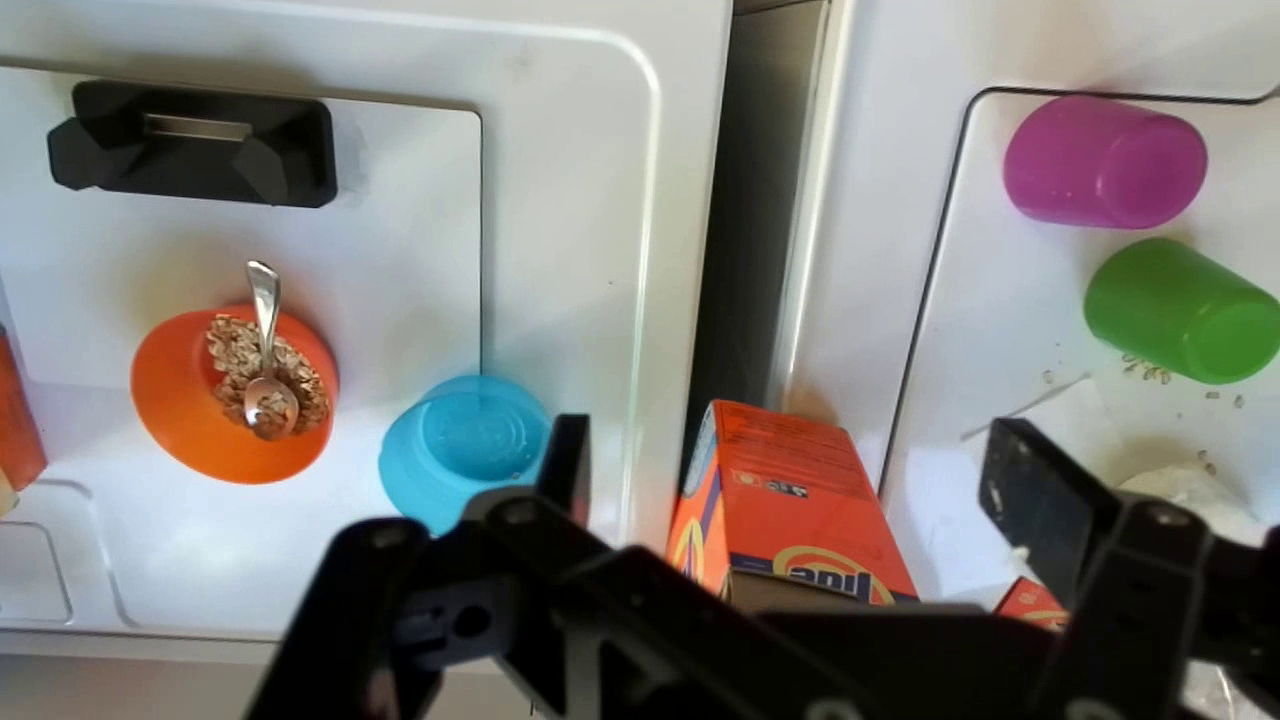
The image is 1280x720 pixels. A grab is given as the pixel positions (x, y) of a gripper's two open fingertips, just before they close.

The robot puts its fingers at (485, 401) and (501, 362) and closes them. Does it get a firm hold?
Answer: Yes

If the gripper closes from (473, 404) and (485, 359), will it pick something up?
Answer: Yes

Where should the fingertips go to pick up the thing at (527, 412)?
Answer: [[471, 406], [511, 361]]

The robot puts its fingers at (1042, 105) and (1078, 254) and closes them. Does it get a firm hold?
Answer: No

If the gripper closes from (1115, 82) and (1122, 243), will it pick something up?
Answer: Yes

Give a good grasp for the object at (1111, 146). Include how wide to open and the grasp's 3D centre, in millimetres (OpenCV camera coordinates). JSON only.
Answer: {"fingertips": [[1073, 241], [1149, 89]], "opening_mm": 84, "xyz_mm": [252, -106, 400]}

